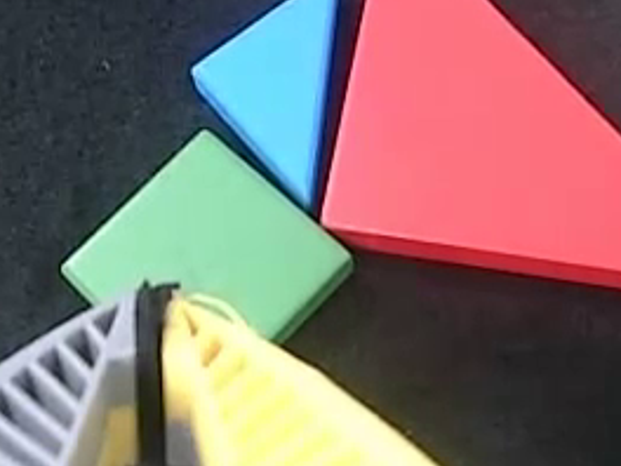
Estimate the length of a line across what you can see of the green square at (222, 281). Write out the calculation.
True size ≈ 3.5 cm
Edge pixels: (134, 192), (283, 342)
Size in the image = √((283 − 134)² + (342 − 192)²) = 211 px
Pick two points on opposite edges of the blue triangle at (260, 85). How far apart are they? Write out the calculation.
True size ≈ 2.4 cm
Edge pixels: (193, 80), (331, 91)
Size in the image = √((331 − 193)² + (91 − 80)²) = 138 px
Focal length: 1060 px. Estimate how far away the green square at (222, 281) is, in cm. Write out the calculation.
Distance from the camera = focal length × true size / size in the image = 1060 × 3.5 / 211 = 17.6 cm
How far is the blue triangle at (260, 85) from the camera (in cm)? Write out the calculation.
Distance from the camera = focal length × true size / size in the image = 1060 × 2.4 / 138 = 18.4 cm
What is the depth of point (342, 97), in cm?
18.5
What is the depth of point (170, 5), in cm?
20.1
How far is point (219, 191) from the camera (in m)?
0.172
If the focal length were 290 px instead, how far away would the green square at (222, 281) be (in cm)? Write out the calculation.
Distance from the camera = focal length × true size / size in the image = 290 × 3.5 / 211 = 4.8 cm
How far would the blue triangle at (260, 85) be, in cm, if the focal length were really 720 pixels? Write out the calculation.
Distance from the camera = focal length × true size / size in the image = 720 × 2.4 / 138 = 12.5 cm
